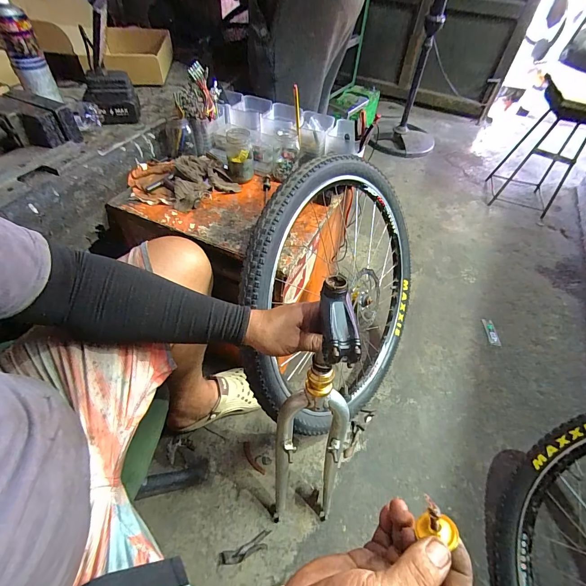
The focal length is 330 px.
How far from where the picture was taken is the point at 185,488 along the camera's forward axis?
0.787 m

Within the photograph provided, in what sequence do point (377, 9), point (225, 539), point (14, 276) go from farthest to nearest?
point (377, 9) > point (225, 539) > point (14, 276)

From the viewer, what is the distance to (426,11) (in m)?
1.639

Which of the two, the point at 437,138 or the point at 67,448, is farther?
the point at 437,138

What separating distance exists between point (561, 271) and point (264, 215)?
1.409 metres

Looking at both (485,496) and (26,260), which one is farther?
(485,496)

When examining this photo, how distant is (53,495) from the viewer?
30.7 cm

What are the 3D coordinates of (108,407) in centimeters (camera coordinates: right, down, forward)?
(-24.9, 15.5, 44.5)

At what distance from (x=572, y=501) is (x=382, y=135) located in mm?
1917

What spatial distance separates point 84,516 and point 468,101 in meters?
2.759

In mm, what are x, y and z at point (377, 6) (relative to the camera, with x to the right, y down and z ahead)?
(551, -1863, 2139)

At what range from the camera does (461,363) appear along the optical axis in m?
1.052

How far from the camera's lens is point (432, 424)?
3.027 feet

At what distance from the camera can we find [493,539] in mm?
746

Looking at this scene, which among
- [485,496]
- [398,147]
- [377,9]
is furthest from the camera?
[377,9]

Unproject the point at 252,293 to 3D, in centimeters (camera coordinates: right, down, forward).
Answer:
(-6.8, 0.1, 55.4)

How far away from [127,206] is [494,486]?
109.8 centimetres

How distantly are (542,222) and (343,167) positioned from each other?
4.553 feet

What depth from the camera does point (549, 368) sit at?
1062 mm

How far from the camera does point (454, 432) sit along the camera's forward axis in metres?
0.911

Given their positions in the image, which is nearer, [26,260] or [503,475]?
[26,260]

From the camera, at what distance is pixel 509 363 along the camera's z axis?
1.054 meters

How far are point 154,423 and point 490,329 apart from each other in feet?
3.561
